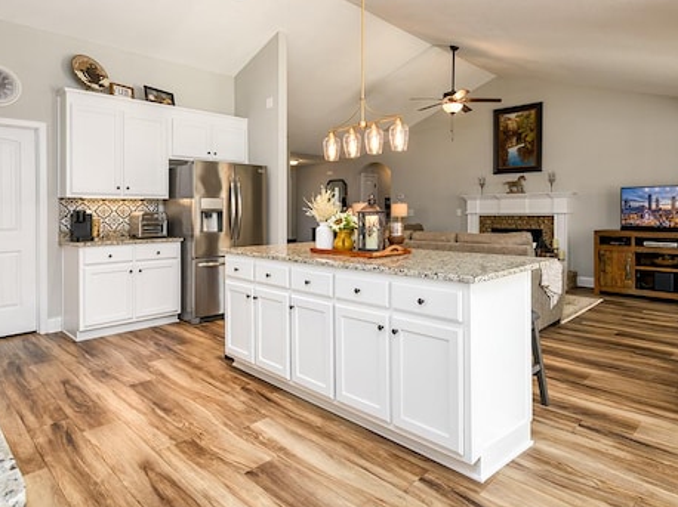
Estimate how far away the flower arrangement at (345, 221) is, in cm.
309.4
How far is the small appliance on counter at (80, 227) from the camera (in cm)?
468.0
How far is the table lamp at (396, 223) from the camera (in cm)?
314.6
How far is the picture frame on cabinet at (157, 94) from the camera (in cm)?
519.1
